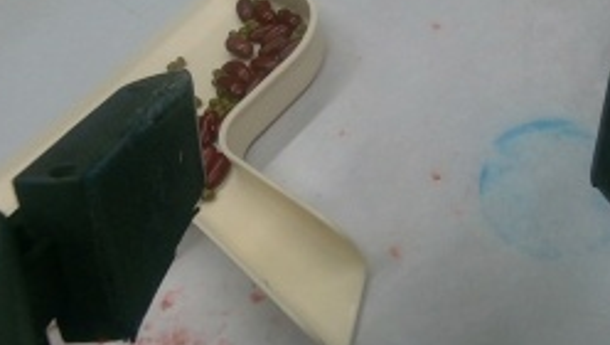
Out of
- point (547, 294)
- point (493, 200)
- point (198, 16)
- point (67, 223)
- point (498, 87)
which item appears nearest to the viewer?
point (67, 223)

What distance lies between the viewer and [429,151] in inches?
7.10

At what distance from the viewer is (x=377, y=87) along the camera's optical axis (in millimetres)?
205

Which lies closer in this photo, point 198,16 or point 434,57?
point 434,57

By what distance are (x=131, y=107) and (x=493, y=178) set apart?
11.6 cm

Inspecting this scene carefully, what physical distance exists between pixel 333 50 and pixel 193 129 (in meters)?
0.132

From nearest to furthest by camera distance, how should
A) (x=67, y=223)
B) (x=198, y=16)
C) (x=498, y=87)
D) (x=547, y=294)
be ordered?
(x=67, y=223) → (x=547, y=294) → (x=498, y=87) → (x=198, y=16)

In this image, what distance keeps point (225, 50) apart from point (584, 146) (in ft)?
0.530

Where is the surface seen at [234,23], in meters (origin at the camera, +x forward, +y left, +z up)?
(0.260, 0.033, 0.072)

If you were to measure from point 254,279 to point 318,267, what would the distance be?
21 millimetres

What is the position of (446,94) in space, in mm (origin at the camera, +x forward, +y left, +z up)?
(191, -52, 29)

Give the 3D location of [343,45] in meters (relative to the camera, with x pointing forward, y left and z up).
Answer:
(0.225, -0.017, 0.054)

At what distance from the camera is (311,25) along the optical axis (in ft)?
0.684

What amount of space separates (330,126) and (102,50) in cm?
14.9

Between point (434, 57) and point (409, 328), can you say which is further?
point (434, 57)

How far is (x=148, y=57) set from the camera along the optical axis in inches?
10.53

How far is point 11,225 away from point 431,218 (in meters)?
0.121

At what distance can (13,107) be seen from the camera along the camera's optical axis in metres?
0.284

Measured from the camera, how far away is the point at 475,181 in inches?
6.60

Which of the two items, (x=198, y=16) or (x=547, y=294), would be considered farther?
(x=198, y=16)

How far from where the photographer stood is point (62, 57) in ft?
0.971

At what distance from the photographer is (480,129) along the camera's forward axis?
0.177m

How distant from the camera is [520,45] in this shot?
191 millimetres
